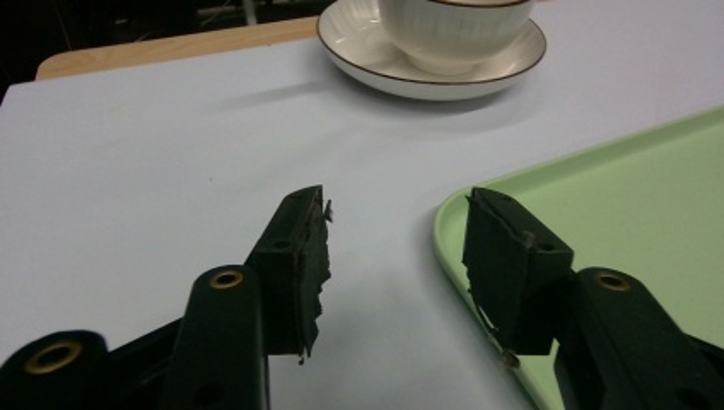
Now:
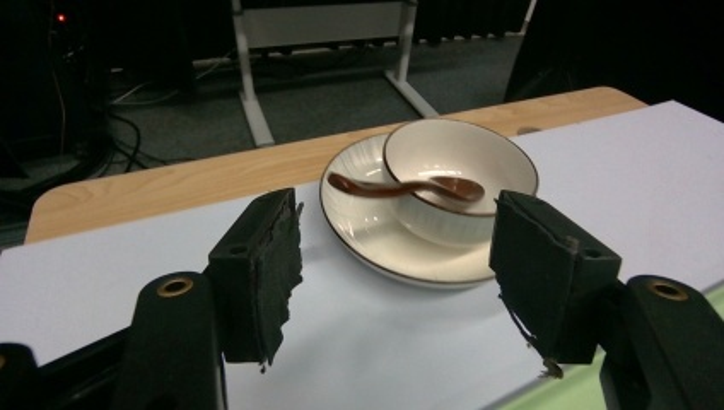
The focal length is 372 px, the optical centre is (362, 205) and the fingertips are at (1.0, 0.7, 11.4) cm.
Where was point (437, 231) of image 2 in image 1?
[432, 36]
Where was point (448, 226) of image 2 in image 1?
[443, 24]
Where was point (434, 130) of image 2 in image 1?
out of view
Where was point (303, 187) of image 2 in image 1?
[301, 41]
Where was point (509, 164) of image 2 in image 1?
out of view
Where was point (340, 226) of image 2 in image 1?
[343, 51]
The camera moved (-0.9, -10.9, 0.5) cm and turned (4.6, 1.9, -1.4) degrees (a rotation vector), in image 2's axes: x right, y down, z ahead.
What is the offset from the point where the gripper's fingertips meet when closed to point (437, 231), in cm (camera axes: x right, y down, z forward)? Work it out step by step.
In image 1: (432, 36)
Lens distortion: small
Corrected for the turn = (432, 36) rotated by (-4.6, -1.9, 1.4) degrees = (421, 73)
Shift in y = 73 − 231 = -158 px
Pixels from centre = 73 − 205 = -132 px
Depth = (focal length × move down − pixels from centre × move ahead) ÷ shift = (372 × (-10.9) − (-132) × 0.5) ÷ (-158) = (-4054.8 − (-66)) ÷ (-158) = -3988.8 ÷ (-158) = 25.2 cm
Right of the camera = (x − centre x) × depth ÷ focal length = (437 − 362) × 25.2 ÷ 372 = 5.1 cm
Down from the camera = (y − centre y) × depth ÷ focal length = (231 − 205) × 25.2 ÷ 372 = 1.8 cm
Offset = (right, down, depth) − fingertips = (5.1, 1.8, 25.2) − (1.0, 0.7, 11.4) = (4.1, 1.1, 13.8) cm
Between the fingers? no
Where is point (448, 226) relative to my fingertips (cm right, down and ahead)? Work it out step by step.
In image 1: (443, 24)
Lens distortion: small
Corrected for the turn = (443, 24) rotated by (-4.6, -1.9, 1.4) degrees = (431, 62)
Shift in y = 62 − 226 = -164 px
Pixels from centre = 62 − 205 = -143 px
Depth = (focal length × move down − pixels from centre × move ahead) ÷ shift = (372 × (-10.9) − (-143) × 0.5) ÷ (-164) = (-4054.8 − (-71.5)) ÷ (-164) = -3983.3 ÷ (-164) = 24.3 cm
Right of the camera = (x − centre x) × depth ÷ focal length = (448 − 362) × 24.3 ÷ 372 = 5.6 cm
Down from the camera = (y − centre y) × depth ÷ focal length = (226 − 205) × 24.3 ÷ 372 = 1.4 cm
Offset = (right, down, depth) − fingertips = (5.6, 1.4, 24.3) − (1.0, 0.7, 11.4) = (4.6, 0.7, 12.9) cm
Between the fingers? no
